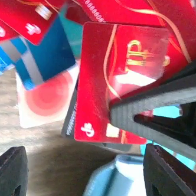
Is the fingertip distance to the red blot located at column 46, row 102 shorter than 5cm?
Nope
